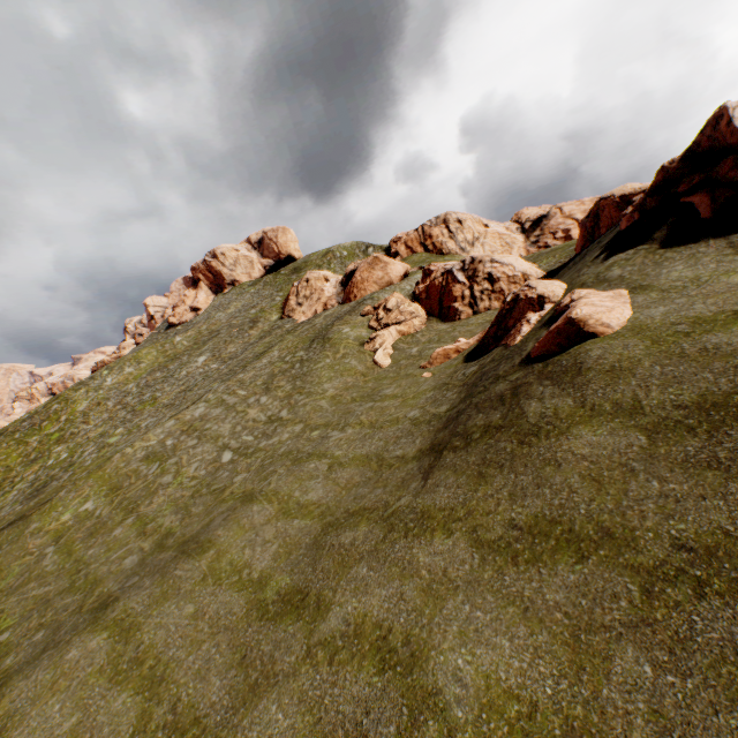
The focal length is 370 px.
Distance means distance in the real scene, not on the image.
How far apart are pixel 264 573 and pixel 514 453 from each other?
8550 mm

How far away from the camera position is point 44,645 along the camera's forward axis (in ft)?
41.9

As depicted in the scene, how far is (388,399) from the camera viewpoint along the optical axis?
22250 mm

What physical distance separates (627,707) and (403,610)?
4.13 metres

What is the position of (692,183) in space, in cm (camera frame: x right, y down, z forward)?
(1415, -810, 1614)

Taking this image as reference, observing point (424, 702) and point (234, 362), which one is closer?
point (424, 702)

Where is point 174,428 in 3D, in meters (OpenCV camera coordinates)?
(-15.92, 4.87, 30.23)

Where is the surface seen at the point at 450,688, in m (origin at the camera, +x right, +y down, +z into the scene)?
(1.40, 5.53, 6.38)

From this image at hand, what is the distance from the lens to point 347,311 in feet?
133

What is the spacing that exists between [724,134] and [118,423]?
179 ft

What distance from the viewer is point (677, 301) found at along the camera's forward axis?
1162cm

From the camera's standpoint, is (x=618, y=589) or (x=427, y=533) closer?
(x=618, y=589)

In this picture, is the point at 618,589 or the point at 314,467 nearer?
the point at 618,589

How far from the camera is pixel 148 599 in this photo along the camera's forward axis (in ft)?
40.8

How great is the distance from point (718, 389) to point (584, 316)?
4.48m

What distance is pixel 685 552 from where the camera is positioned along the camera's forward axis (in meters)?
6.35

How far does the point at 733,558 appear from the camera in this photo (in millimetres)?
5895

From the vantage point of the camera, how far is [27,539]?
2216 cm

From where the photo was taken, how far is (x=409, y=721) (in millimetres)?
6184

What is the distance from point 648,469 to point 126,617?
1554cm

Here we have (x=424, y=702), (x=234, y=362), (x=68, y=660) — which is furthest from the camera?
(x=234, y=362)

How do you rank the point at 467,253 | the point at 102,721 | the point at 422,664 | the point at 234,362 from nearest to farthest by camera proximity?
1. the point at 422,664
2. the point at 102,721
3. the point at 234,362
4. the point at 467,253

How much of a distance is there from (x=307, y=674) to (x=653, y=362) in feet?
37.0
